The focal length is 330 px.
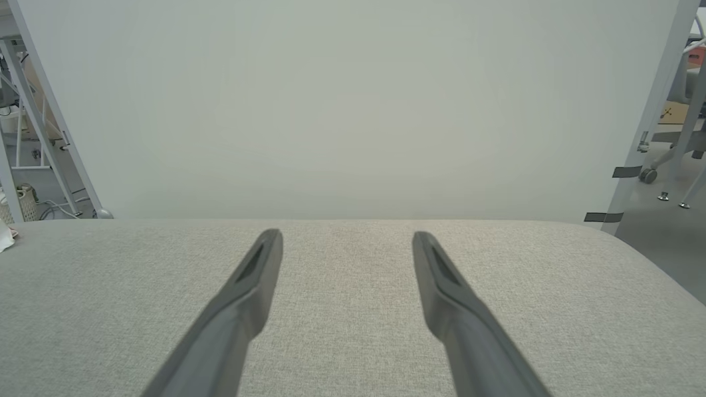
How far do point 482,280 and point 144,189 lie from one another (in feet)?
2.572

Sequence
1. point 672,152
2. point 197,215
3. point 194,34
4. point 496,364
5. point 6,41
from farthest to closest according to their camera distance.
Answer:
point 672,152 → point 6,41 → point 197,215 → point 194,34 → point 496,364

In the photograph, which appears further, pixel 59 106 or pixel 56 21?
pixel 59 106

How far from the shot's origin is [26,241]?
0.456 meters

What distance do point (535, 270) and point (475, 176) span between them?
0.292 metres

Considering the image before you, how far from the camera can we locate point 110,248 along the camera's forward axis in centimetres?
42.5

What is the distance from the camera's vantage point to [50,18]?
609mm

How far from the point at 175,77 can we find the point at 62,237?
357 millimetres

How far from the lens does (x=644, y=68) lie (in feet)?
1.707

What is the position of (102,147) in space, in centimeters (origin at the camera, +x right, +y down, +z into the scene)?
(-59.4, -12.2, 73.6)

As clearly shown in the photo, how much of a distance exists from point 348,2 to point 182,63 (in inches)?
13.31

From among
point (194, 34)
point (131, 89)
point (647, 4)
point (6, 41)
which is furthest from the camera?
point (6, 41)

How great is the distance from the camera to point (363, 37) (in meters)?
0.556

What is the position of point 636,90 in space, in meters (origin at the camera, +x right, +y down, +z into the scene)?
(0.454, -0.173, 0.536)

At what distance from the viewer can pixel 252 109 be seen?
64.2cm

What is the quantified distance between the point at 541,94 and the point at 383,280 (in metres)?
0.434

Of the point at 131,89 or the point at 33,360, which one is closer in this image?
the point at 33,360

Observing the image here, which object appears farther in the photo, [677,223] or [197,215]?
[677,223]

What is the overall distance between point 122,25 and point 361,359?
0.727 meters

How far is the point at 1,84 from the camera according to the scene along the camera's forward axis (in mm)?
1905

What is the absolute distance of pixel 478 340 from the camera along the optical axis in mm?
70

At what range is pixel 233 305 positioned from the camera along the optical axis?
77 millimetres

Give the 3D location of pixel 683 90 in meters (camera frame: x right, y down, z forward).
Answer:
(1.294, -0.424, 1.298)
